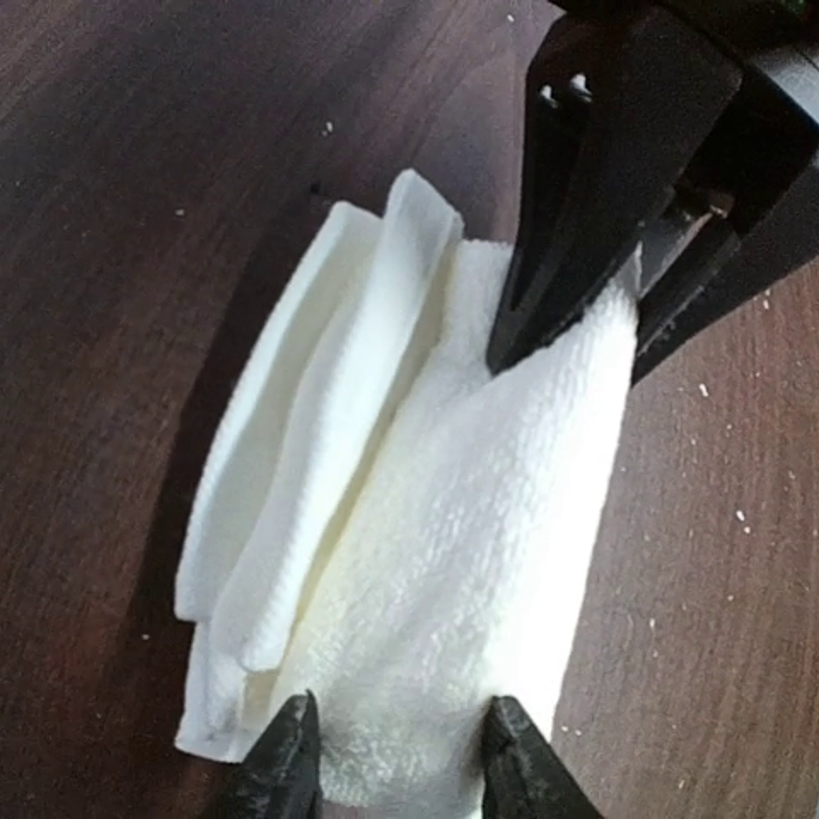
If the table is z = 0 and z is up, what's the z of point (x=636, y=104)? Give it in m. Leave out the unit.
0.085
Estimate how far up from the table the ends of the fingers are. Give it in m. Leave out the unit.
0.030
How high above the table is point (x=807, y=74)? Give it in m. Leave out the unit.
0.107
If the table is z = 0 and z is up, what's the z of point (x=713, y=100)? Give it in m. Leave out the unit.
0.094
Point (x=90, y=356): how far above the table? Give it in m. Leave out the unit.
0.000
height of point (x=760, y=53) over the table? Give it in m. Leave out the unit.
0.104
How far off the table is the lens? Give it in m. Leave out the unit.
0.125
